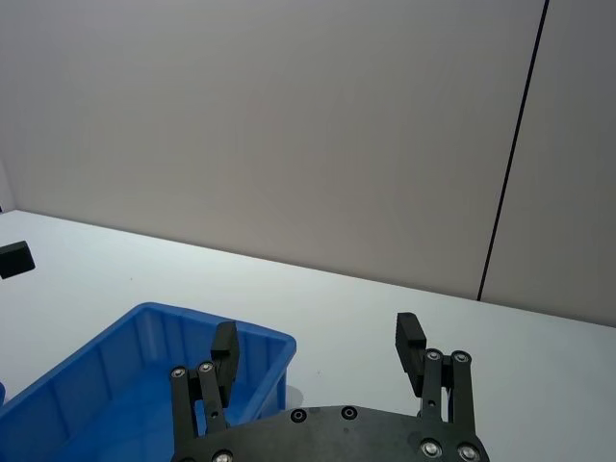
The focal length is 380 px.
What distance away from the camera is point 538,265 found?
51.2 cm

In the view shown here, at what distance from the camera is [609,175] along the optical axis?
44.6cm

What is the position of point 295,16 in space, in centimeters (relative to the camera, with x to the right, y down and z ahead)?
(-1.3, -29.2, 51.1)

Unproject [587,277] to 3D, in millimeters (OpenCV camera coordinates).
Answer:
(371, 61, 494)

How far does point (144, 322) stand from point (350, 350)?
0.232 m

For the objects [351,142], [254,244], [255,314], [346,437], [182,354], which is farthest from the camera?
[254,244]

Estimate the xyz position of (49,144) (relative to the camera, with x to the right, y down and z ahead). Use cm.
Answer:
(-51.4, -17.4, 75.4)

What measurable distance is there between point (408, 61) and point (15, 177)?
849mm

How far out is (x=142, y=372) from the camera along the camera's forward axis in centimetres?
39.9

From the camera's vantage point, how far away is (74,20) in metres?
0.621

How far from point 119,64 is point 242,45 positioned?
228 millimetres

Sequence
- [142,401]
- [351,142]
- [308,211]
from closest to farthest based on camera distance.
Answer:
[142,401] < [351,142] < [308,211]

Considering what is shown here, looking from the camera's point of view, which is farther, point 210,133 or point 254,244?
point 254,244

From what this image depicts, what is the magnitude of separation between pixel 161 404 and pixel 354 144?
402 millimetres

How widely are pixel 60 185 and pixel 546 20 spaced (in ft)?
2.858

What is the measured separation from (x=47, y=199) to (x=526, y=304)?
0.935m

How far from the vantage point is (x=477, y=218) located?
520 mm

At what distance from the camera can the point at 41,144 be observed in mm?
762

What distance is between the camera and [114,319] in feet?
1.616

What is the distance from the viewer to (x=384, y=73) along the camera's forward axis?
497mm

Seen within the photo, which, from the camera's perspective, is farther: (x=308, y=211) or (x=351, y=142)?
(x=308, y=211)

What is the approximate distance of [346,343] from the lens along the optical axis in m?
0.458

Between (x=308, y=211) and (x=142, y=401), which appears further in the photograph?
(x=308, y=211)
